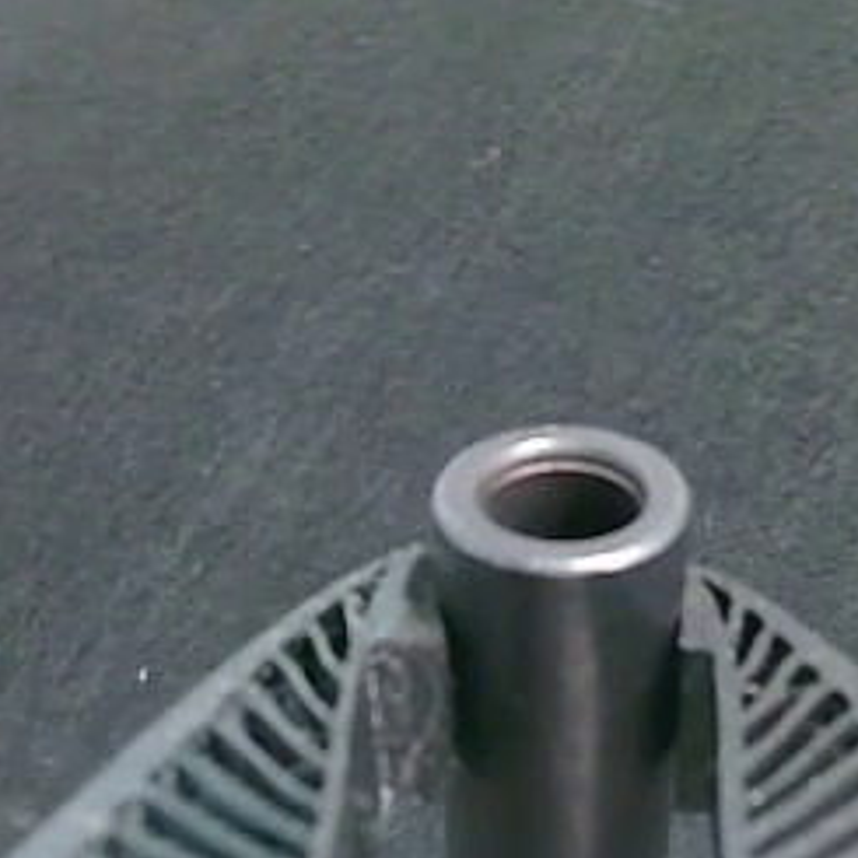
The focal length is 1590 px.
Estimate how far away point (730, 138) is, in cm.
33.5
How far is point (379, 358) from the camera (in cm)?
30.3
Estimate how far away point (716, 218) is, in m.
0.317
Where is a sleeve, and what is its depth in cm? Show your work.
Location: (562, 712)
Opposite edges: (457, 674), (681, 674)
Size in the image = 681 - 457 = 224 px
Actual size ≈ 1.7 cm
Distance from the camera = focal length × actual size / size in the image = 1590 × 1.7 / 224 = 12.1 cm
